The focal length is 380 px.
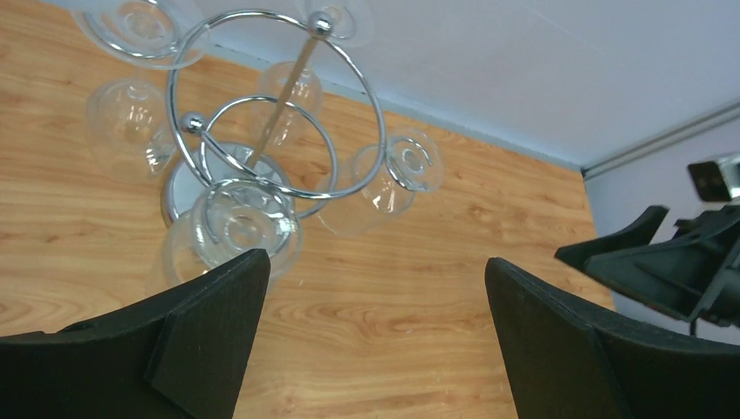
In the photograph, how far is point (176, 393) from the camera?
83 mm

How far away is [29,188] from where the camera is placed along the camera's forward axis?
354mm

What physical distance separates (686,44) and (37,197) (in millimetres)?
849

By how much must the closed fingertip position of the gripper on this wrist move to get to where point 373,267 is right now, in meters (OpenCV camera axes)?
(-0.004, 0.056, 0.368)

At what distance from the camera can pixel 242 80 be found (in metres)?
0.507

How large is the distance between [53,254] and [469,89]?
23.42 inches

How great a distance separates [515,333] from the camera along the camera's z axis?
0.374 ft

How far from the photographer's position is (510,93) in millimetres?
650

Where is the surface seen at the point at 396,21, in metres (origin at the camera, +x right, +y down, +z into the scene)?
(0.026, -0.255, 0.499)

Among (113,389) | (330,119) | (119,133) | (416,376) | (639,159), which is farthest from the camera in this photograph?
(639,159)

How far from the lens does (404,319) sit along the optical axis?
0.515 m

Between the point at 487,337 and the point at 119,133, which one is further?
the point at 487,337

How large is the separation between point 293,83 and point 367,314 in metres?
0.335

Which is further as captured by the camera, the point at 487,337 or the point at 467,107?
the point at 467,107

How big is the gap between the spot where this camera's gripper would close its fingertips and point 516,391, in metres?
0.066

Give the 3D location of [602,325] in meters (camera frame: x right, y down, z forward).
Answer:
(0.047, 0.023, 0.077)

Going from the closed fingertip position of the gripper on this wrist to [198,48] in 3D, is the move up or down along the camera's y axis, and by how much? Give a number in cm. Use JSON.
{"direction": "up", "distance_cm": 12.1}

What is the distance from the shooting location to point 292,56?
21.49 inches

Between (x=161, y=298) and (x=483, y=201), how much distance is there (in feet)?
2.076

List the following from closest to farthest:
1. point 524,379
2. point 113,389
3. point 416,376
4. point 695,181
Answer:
point 113,389 → point 524,379 → point 695,181 → point 416,376

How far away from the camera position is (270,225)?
0.194 m

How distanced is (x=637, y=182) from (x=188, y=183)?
35.31 inches

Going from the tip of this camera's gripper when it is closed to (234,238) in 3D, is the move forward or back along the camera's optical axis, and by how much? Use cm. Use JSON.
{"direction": "forward", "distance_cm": 3.2}

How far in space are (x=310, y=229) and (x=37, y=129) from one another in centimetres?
29.7

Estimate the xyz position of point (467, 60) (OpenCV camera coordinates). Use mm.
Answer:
(138, -233, 573)

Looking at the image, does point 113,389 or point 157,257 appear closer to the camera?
point 113,389

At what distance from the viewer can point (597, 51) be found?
0.564 m
